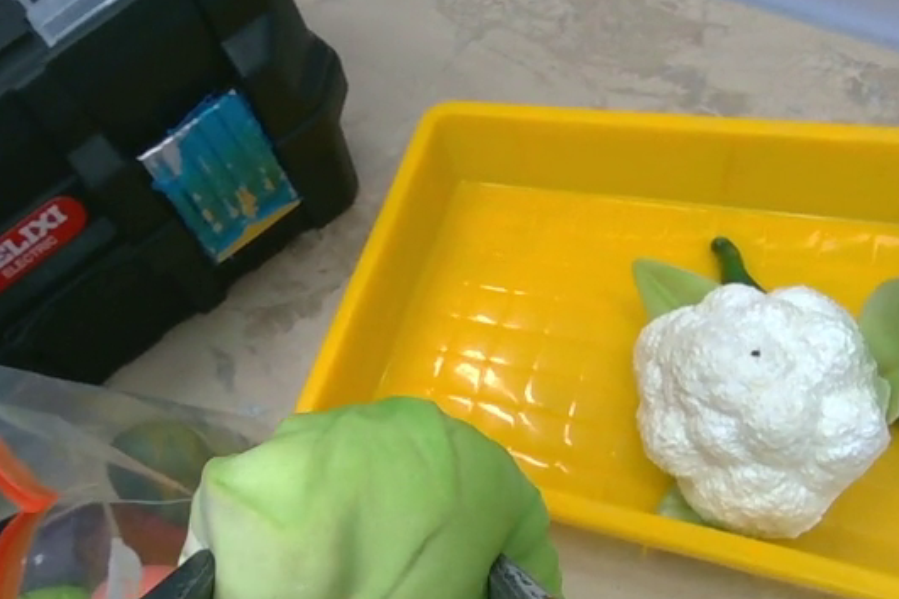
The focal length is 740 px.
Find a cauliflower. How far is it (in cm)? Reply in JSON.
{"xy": [757, 373], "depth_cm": 31.1}
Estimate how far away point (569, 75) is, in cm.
53.7
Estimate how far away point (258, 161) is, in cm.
42.4
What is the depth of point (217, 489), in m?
0.126
